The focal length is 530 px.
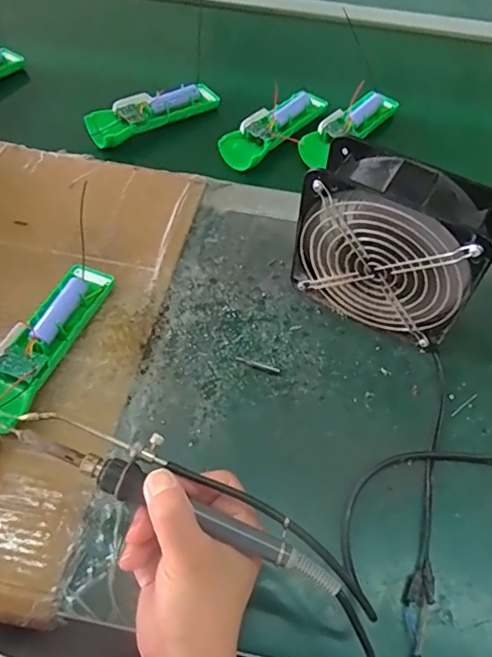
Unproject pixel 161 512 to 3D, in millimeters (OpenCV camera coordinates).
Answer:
(-44, 96, 279)

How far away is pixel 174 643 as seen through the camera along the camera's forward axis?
271 mm

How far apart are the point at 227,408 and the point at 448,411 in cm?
18.9

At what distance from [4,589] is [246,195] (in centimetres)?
42.7

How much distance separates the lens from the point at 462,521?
0.40m

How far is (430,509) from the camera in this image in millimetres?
402

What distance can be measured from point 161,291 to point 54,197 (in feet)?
0.52

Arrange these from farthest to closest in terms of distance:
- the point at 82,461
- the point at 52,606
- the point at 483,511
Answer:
the point at 483,511 → the point at 52,606 → the point at 82,461

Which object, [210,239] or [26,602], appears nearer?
[26,602]

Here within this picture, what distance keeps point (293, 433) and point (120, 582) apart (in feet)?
0.56

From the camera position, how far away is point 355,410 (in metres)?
0.45

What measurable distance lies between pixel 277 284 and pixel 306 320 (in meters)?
0.05

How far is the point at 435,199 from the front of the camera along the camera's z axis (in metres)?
0.38

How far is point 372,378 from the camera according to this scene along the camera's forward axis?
468 mm

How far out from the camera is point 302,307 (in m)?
0.51

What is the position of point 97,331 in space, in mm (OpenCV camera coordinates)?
(-132, 3, 477)

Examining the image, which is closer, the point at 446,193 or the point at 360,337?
the point at 446,193

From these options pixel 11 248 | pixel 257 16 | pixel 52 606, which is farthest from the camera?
pixel 257 16

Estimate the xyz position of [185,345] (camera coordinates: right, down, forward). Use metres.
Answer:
(-0.055, 0.015, 0.482)

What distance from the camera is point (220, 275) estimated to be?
527 mm

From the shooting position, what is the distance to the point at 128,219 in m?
0.55

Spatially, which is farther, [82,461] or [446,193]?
[446,193]

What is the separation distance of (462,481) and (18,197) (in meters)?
0.50
